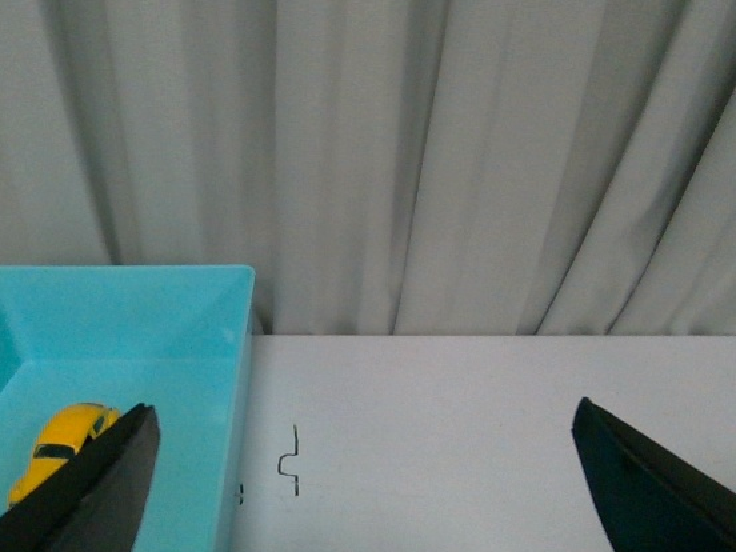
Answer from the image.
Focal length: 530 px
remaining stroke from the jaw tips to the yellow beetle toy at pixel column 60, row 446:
19.1 centimetres
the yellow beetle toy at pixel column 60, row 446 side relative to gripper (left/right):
left
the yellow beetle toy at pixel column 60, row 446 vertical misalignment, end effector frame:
down 20.7 centimetres
